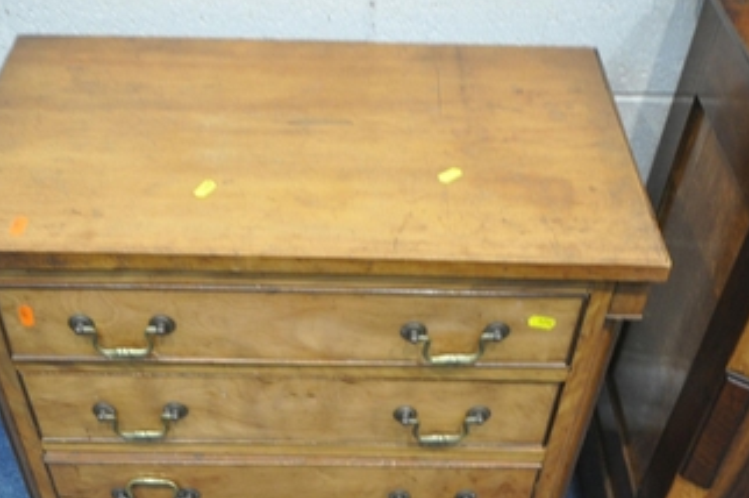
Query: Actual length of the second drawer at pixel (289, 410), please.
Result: 51.5 cm
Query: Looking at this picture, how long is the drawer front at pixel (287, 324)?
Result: 53.2 cm
